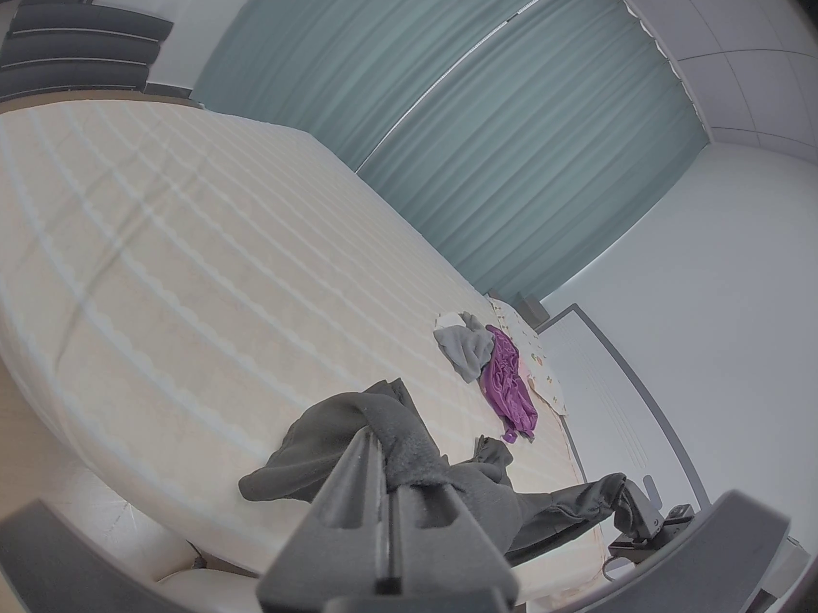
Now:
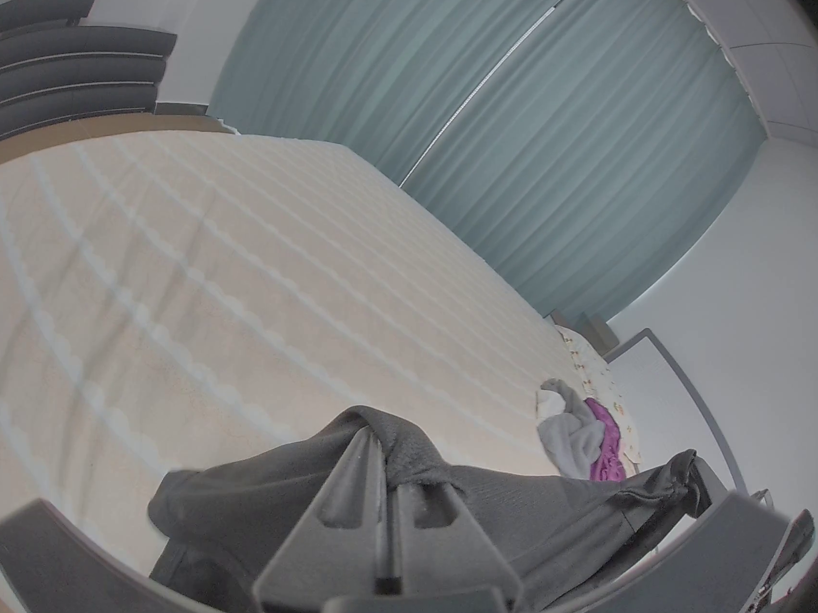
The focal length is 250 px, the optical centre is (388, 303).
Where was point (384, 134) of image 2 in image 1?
[346, 126]
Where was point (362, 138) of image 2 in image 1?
[325, 128]
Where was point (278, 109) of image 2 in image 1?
[255, 97]
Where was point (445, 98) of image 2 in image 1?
[399, 98]
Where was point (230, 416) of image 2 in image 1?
[216, 233]
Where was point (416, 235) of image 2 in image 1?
[356, 200]
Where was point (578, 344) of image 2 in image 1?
[506, 310]
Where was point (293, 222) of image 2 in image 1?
[261, 170]
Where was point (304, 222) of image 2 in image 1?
[269, 172]
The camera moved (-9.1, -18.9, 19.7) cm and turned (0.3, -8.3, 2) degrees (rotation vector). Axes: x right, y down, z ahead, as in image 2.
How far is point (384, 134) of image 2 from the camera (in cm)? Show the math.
Match in image 1: (346, 126)
Lens distortion: too large to triangulate
Depth ≈ 128.7 cm
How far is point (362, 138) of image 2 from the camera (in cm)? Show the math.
Match in image 1: (325, 128)
Lens distortion: too large to triangulate
Depth ≈ 133.0 cm
